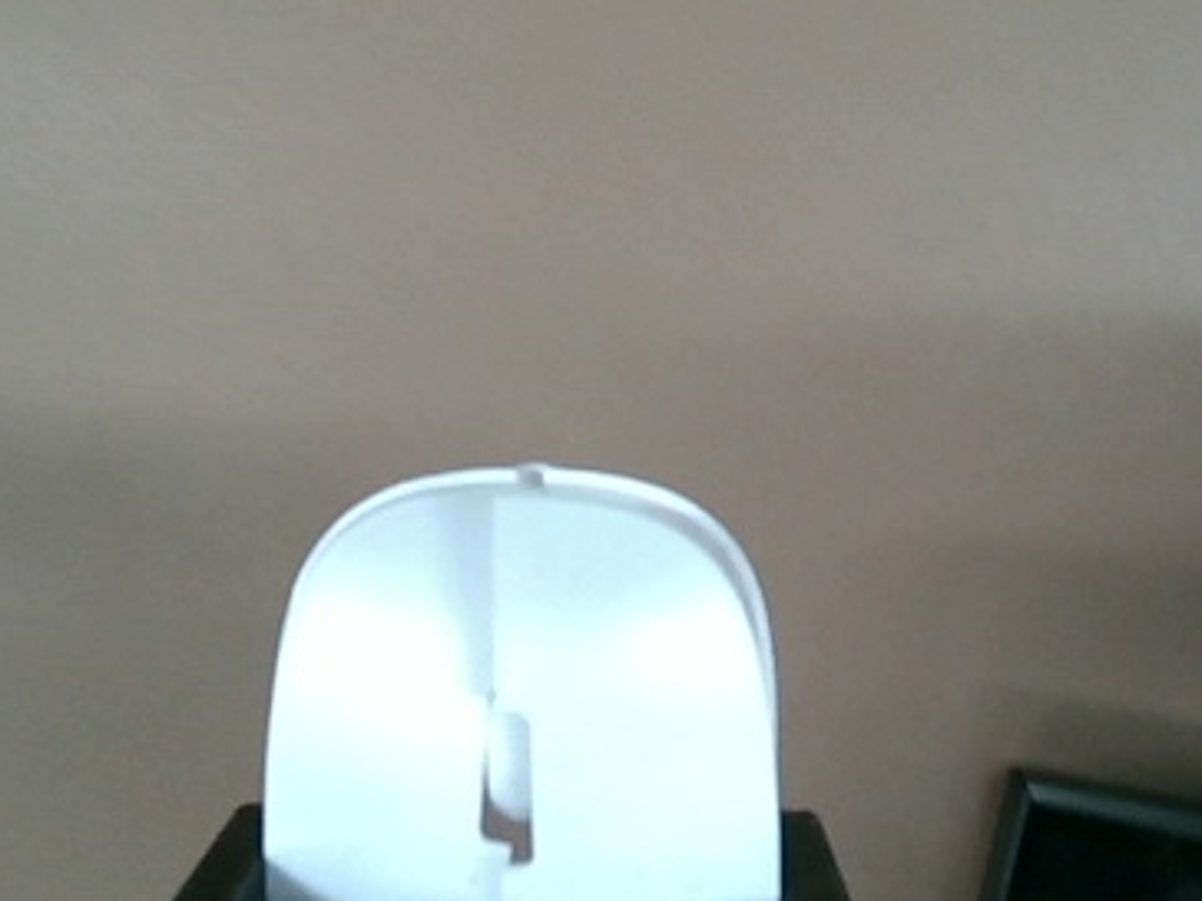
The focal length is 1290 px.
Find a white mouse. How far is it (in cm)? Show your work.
Position in the image: (524, 766)
Endpoints: (266, 839), (776, 839)
Apparent span = 776 - 266 = 510 px
Actual span: about 5.5 cm
Depth = focal length * actual span / apparent span = 1290 * 5.5 / 510 = 13.9 cm
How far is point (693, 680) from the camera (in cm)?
13.1
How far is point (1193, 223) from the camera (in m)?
0.299
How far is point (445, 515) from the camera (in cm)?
13.5
